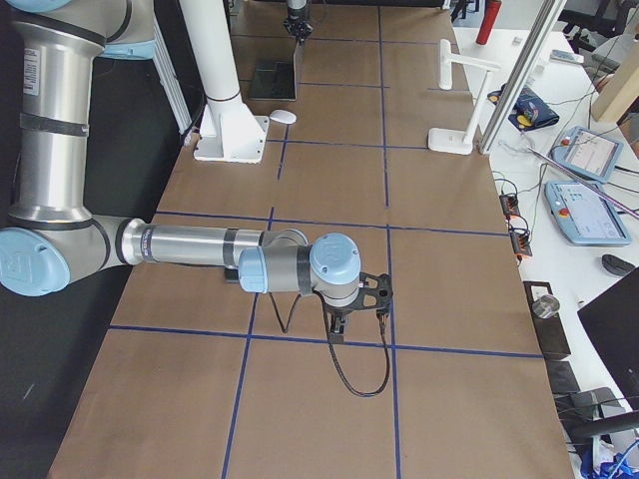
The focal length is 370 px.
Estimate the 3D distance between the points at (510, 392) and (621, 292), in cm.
35.4
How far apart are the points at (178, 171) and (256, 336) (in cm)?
73.0
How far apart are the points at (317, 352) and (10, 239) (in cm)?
70.9
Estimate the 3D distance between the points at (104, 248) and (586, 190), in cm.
164.2
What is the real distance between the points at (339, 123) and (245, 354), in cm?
101.1
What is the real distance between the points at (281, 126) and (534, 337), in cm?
117.2
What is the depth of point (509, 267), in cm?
114.6
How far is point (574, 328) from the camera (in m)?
1.141
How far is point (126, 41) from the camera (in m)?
0.642
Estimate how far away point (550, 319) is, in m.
1.089
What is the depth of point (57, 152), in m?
0.577
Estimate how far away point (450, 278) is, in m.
1.130
